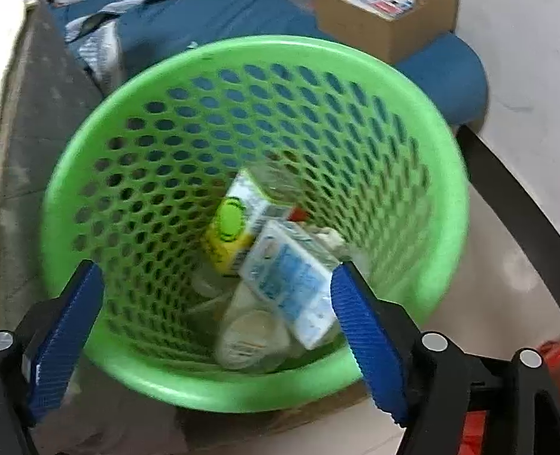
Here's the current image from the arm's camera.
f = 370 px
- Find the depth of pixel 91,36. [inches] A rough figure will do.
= 35
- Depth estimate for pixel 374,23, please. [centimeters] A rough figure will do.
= 58
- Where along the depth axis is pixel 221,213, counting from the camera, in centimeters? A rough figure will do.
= 36
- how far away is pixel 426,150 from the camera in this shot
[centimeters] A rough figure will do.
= 22
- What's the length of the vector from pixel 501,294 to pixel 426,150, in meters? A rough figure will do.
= 0.73
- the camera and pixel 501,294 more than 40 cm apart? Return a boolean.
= true
